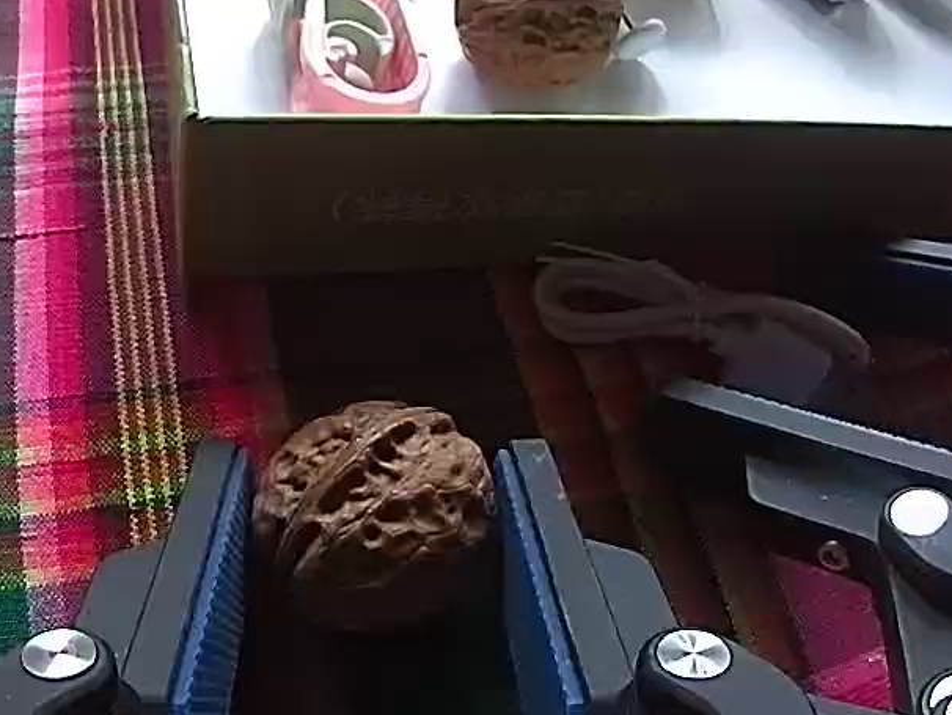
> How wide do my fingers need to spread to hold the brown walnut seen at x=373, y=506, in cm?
I'd put it at 2.9 cm.
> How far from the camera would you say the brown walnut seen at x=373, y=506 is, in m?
Depth: 0.106 m.
